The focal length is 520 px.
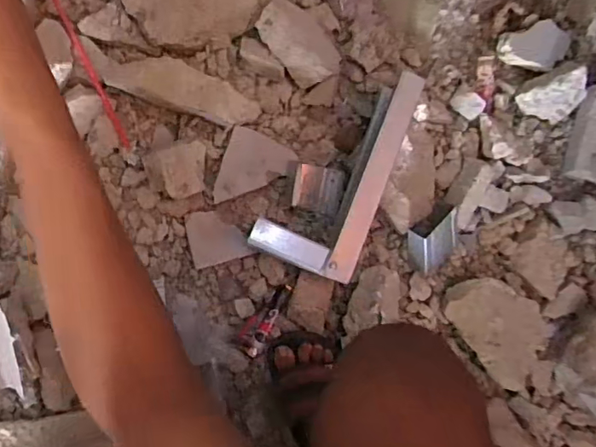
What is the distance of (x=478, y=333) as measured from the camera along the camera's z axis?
2.556 feet

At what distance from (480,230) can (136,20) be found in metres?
0.589

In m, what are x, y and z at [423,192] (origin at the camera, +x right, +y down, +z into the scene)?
(0.180, -0.045, 0.776)

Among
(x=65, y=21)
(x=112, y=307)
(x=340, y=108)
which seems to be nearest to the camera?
(x=112, y=307)

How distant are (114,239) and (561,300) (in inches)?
28.96

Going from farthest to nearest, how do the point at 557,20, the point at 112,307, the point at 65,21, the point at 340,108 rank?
the point at 557,20
the point at 340,108
the point at 65,21
the point at 112,307

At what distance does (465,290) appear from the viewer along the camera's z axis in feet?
2.593

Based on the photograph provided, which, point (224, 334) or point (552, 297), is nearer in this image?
point (224, 334)

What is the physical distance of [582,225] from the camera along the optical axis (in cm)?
84.9

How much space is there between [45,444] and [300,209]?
46.2 cm

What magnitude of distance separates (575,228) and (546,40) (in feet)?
0.968

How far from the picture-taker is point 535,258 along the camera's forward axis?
830 millimetres

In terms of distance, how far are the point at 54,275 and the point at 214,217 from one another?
426mm

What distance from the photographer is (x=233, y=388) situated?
72.7cm

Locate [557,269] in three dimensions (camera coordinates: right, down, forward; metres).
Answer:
(0.386, 0.070, 0.821)

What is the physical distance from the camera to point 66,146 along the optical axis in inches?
11.79

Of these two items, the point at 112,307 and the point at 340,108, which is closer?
the point at 112,307

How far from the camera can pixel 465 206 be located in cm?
80.2

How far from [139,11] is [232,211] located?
30.0 cm

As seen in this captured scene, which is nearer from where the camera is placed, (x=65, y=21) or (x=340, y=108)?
(x=65, y=21)

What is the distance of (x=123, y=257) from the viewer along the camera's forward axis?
1.099 ft

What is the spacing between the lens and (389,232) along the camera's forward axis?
0.795 m

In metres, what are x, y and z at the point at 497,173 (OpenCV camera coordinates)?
(0.301, -0.076, 0.826)
